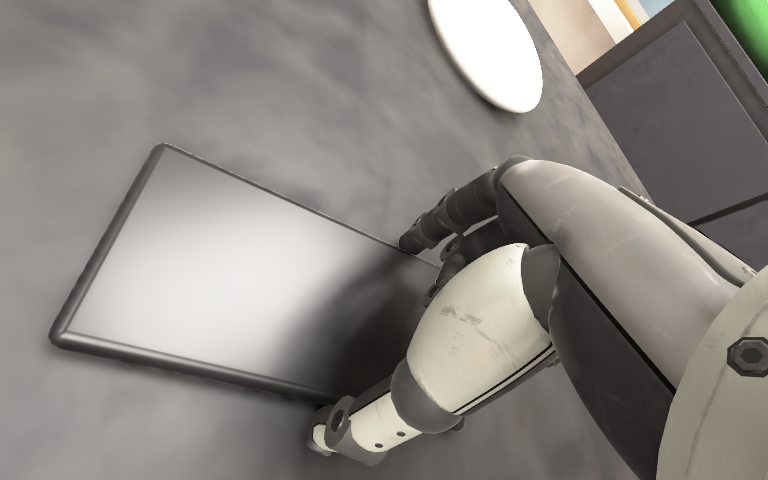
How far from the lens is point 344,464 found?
0.424ft

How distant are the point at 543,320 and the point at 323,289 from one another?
0.086m

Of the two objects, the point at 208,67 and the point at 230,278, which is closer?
the point at 230,278

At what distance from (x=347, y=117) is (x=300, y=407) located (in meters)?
0.138

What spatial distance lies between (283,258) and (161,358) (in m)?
0.048

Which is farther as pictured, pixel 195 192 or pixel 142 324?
pixel 195 192

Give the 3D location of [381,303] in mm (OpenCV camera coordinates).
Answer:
(-1, 25, 155)

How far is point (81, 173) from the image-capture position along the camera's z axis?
119 mm

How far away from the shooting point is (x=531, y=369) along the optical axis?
0.251 ft

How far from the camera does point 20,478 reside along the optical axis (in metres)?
0.087

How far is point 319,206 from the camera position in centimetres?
16.7

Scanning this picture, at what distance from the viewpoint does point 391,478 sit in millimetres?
137

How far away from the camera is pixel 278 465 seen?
118 mm

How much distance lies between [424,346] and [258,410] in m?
0.066

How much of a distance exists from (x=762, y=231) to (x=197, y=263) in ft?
5.083

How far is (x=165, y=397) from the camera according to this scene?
0.108m

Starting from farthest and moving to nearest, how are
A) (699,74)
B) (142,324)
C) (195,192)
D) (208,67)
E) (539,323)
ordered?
(699,74) > (208,67) > (195,192) > (142,324) > (539,323)

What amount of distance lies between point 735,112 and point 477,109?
128.3 centimetres

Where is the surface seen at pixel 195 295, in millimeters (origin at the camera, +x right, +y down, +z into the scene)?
(-56, 16, 116)

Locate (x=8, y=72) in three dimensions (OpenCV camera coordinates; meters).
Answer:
(-0.113, -0.050, 0.119)

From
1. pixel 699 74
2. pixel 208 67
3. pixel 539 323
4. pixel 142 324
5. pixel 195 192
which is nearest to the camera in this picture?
pixel 539 323

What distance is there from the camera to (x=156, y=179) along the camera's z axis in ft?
0.404

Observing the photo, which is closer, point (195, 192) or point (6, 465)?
point (6, 465)
